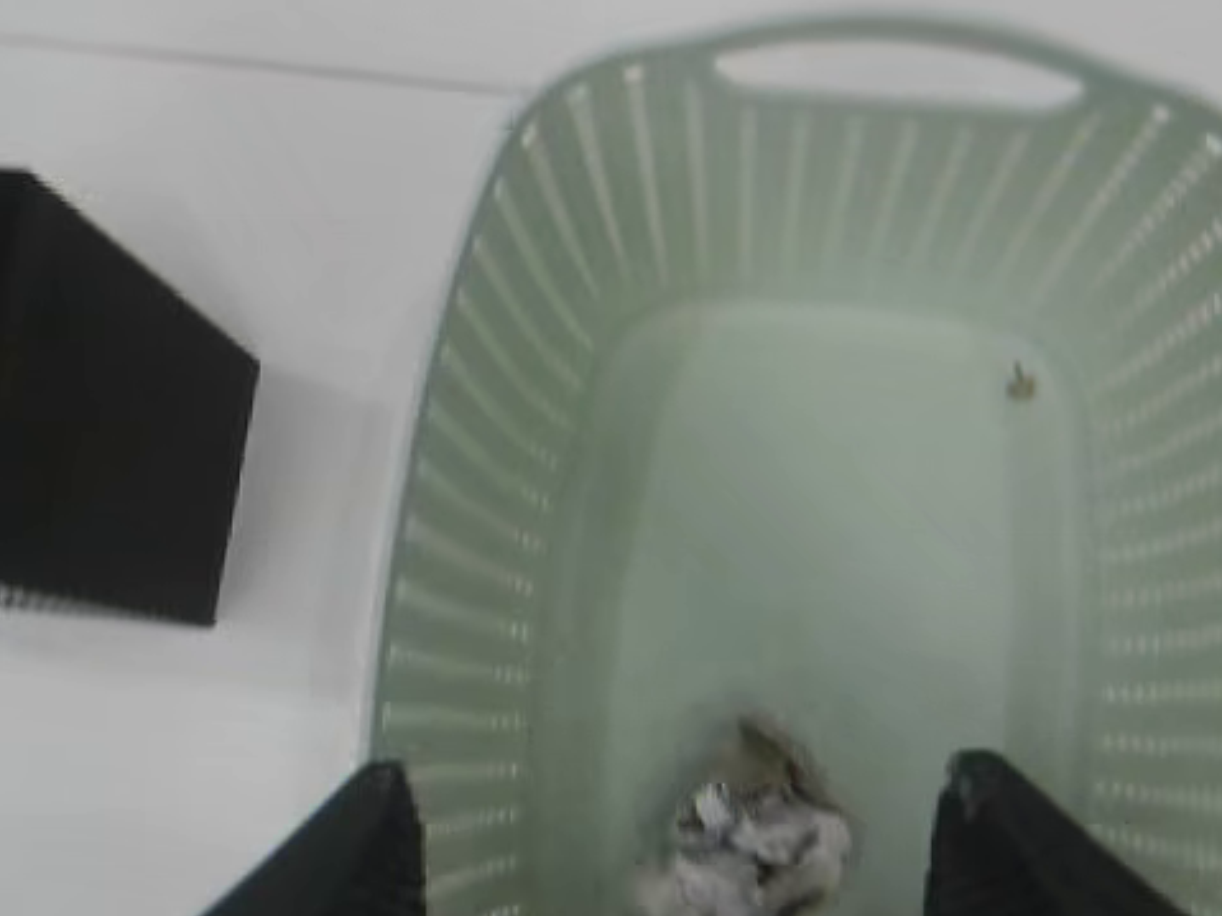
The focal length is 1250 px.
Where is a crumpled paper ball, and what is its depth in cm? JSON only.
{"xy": [741, 861], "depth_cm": 28.2}
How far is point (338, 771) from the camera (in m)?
0.29
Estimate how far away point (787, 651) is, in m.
0.29
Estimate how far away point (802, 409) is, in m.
0.30
